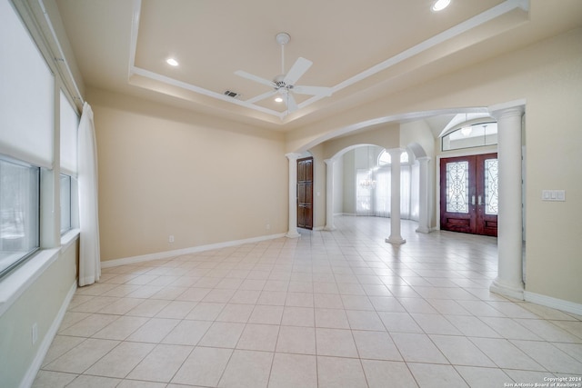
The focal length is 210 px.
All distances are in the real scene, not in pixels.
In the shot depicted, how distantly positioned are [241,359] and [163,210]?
3347mm

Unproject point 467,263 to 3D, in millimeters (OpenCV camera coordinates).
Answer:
(3223, 1259, 3887)

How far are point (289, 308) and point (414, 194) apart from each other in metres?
8.88

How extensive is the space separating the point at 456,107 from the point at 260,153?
404 centimetres

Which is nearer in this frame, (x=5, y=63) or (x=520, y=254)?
(x=5, y=63)

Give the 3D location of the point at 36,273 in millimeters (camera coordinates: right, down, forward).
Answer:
(-1865, 587, 1565)

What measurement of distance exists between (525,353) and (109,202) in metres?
5.37

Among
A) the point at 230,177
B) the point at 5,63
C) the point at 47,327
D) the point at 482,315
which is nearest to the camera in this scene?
the point at 5,63

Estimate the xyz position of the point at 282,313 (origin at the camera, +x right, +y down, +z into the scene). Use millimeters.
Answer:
(-92, 1277, 2270)

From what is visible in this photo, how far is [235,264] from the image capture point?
3793mm

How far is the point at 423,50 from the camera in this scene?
2840mm

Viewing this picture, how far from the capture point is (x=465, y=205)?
21.8 ft

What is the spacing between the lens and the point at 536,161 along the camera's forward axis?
7.98ft

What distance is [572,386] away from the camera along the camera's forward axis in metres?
1.42

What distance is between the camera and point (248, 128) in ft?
17.4

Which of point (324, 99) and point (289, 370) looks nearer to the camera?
point (289, 370)

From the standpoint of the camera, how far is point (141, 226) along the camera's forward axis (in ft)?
12.7

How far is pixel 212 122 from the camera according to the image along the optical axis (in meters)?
4.70

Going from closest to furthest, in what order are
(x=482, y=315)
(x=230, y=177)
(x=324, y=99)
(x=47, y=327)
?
(x=47, y=327) < (x=482, y=315) < (x=324, y=99) < (x=230, y=177)

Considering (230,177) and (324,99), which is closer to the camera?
(324,99)

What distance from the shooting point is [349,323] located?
2.11 metres

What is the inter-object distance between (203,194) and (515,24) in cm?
513

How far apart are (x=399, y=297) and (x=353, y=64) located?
3.34 metres
